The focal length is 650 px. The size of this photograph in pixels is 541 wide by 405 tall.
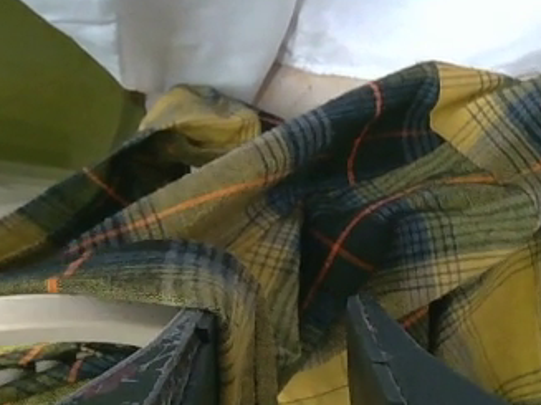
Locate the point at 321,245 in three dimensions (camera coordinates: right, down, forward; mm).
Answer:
(16, 14, 204)

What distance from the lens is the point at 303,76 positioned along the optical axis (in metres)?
0.409

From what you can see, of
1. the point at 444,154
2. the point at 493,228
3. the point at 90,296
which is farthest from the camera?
the point at 444,154

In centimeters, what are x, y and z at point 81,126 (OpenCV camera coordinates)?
(-12.7, -5.1, 44.7)

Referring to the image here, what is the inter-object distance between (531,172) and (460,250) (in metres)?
0.042

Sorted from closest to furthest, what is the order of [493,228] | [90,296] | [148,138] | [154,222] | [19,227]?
[90,296], [154,222], [493,228], [19,227], [148,138]

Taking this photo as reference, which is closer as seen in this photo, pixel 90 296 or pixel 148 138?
pixel 90 296

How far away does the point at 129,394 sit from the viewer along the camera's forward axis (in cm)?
8.9

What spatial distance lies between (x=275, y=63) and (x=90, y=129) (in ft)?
0.449

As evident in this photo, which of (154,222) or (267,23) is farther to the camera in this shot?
(267,23)

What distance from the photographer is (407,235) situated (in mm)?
207

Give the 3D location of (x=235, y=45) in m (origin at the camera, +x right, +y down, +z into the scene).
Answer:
(-0.020, -0.093, 0.389)

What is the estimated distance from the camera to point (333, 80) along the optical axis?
1.296 feet

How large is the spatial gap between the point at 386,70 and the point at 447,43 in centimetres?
3.8

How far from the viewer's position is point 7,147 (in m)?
0.413

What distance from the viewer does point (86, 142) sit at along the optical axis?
456mm

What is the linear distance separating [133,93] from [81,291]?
0.351m

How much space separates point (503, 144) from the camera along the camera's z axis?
22.6 cm

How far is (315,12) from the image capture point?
397mm

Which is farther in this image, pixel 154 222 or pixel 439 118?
pixel 439 118

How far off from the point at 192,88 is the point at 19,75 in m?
0.105

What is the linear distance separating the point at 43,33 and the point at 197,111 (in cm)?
13.5

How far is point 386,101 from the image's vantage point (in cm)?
23.0
